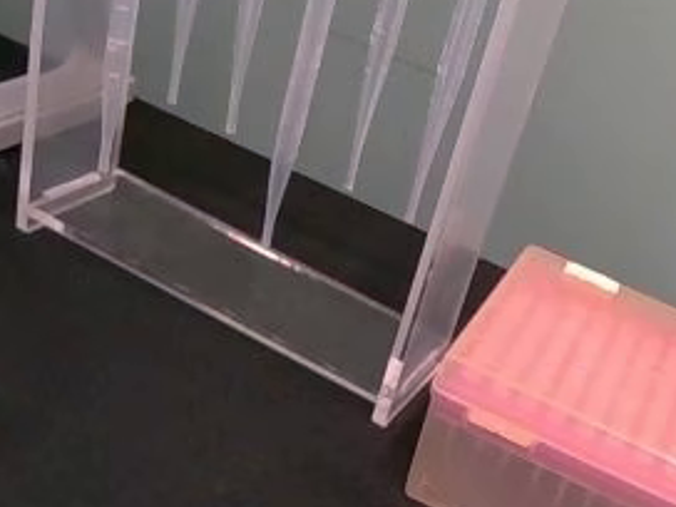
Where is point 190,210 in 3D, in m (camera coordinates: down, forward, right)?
(-0.017, 0.406, -0.058)

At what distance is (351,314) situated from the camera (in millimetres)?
378

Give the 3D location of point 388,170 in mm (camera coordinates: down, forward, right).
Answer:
(-68, 809, 43)

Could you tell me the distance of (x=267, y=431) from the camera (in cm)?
31.8

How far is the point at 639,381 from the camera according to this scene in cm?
28.9

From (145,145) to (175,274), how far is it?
0.095m

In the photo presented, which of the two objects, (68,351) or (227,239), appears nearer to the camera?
(68,351)

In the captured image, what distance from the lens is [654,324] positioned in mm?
317

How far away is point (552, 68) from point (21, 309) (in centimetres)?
46.3

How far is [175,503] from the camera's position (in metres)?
0.288

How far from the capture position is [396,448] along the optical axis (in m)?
0.323

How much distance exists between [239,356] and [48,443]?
7.2 cm

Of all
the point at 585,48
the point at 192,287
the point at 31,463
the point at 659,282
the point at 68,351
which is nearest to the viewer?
the point at 31,463

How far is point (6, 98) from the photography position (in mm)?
433

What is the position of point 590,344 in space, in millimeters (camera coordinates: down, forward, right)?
(29, 300, 79)

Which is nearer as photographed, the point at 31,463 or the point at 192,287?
the point at 31,463

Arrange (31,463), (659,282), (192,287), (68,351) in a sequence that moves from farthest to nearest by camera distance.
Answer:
1. (659,282)
2. (192,287)
3. (68,351)
4. (31,463)

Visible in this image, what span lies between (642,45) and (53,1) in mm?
448

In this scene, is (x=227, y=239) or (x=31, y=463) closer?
(x=31, y=463)

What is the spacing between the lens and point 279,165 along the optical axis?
0.337 m

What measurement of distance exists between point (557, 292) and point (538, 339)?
2.9 cm

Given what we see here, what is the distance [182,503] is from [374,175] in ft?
1.813

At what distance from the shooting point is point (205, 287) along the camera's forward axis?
372 mm
